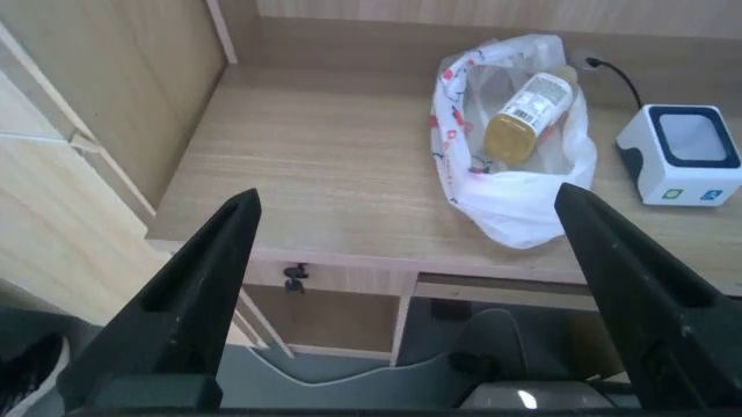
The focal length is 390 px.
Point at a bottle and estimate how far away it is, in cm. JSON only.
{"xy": [539, 103], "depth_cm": 48.5}
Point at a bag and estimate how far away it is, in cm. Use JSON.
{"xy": [503, 195], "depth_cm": 38.4}
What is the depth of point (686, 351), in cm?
7.5
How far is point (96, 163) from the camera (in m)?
0.409
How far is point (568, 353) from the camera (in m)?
1.060
